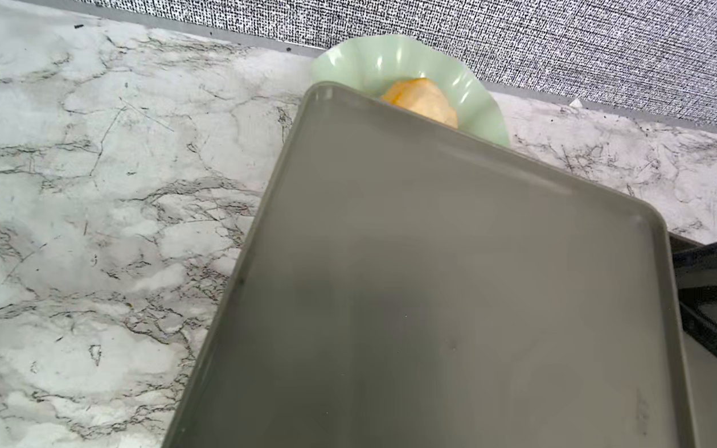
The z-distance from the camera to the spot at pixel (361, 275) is 0.152 m.
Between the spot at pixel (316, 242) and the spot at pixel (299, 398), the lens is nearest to the spot at pixel (299, 398).
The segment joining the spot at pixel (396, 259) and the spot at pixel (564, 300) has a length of 0.079 m.
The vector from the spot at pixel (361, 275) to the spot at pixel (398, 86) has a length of 0.273 m.
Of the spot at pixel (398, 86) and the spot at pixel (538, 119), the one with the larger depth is the spot at pixel (538, 119).
